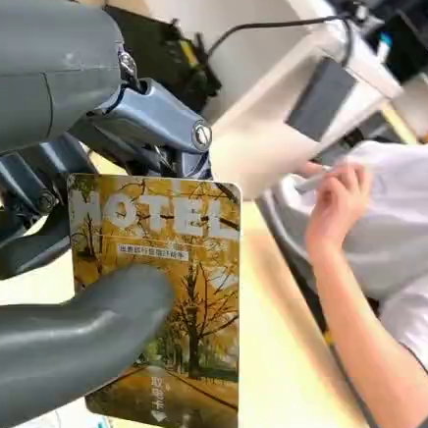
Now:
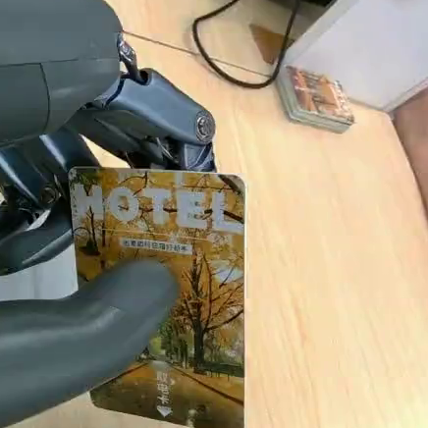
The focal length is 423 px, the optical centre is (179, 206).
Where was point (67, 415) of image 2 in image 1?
out of view
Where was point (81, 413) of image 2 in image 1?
out of view
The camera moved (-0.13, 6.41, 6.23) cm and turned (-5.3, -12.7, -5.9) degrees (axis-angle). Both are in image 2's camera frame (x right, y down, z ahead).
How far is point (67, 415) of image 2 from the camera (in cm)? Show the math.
Same point in image 1: out of view, so can't triangulate
Depth ≈ 19.1 cm
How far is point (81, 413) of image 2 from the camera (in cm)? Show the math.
Same point in image 1: out of view, so can't triangulate
Depth ≈ 19.5 cm
